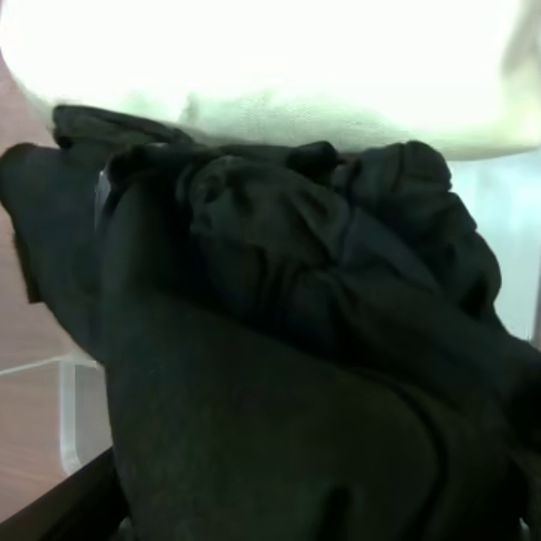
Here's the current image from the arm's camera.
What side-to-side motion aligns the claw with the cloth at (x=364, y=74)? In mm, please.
Right 9 mm
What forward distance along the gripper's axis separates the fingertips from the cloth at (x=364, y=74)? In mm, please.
78 mm
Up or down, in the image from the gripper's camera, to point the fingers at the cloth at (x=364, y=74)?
Up
